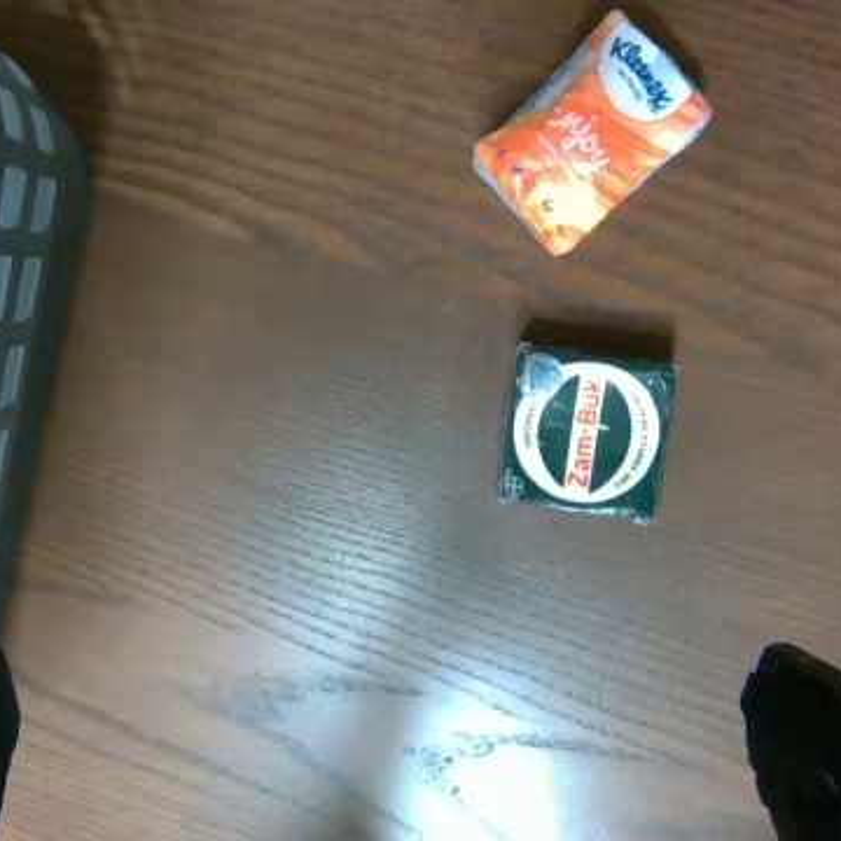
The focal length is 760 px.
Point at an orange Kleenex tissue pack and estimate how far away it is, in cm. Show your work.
Pixel: (594, 134)
Opposite edges: (515, 212), (670, 56)
Size in pixels = sqrt((670 - 515)^2 + (212 - 56)^2) = 220 px
Physical size ≈ 7.6 cm
Depth = focal length * physical size / size in pixels = 760 * 7.6 / 220 = 26.3 cm
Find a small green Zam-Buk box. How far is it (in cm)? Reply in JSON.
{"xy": [589, 431], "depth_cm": 29.6}
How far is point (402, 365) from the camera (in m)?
0.330
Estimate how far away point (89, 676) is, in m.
0.380
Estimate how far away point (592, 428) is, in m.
0.296
